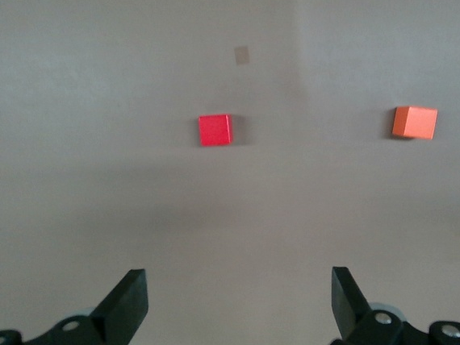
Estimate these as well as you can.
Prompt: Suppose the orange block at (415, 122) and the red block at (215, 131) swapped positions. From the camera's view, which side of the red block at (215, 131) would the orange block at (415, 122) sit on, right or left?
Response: Left.

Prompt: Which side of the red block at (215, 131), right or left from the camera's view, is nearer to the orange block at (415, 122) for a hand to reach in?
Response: Right.

